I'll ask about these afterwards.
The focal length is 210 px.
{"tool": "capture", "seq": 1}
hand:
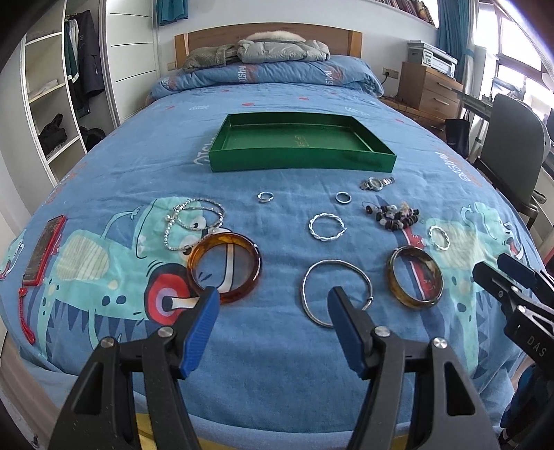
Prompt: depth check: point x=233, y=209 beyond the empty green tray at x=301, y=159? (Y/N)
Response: N

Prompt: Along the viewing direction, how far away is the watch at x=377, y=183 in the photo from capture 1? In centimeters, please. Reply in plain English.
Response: I'd estimate 28.2 cm.

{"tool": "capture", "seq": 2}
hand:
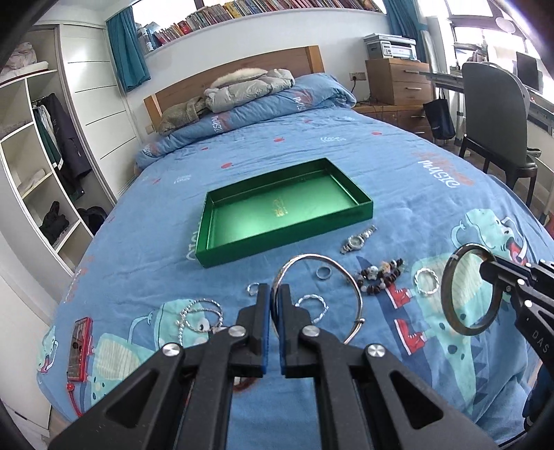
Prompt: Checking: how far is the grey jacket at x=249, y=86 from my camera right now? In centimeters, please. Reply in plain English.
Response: Somewhere near 110.2 cm.

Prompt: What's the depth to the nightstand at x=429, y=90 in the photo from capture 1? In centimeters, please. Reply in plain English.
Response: 107.4 cm.

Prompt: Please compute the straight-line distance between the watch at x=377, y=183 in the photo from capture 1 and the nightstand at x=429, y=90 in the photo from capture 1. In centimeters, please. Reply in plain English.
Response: Somewhere around 174.7 cm.

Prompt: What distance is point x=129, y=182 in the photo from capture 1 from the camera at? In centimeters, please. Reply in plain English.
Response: I'd say 30.8 cm.

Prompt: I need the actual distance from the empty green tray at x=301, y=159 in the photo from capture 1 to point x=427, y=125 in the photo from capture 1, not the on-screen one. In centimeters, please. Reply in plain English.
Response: Best guess: 182.2 cm.

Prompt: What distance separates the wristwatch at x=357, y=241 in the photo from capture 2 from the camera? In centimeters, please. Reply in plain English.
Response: 30.0 cm from the camera.

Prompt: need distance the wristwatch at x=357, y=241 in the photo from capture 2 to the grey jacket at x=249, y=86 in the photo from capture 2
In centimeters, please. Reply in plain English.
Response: They're about 126.0 cm apart.

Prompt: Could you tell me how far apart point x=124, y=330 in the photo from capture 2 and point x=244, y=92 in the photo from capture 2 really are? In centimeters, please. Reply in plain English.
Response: Roughly 133.1 cm.

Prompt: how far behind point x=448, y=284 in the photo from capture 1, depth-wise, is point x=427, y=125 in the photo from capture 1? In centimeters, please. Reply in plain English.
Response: Around 112.6 cm deeper.

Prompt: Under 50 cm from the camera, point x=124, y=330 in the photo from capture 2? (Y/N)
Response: Y

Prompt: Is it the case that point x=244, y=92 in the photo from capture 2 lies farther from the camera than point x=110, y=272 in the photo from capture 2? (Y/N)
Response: Y

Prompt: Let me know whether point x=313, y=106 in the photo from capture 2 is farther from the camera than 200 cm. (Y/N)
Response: N

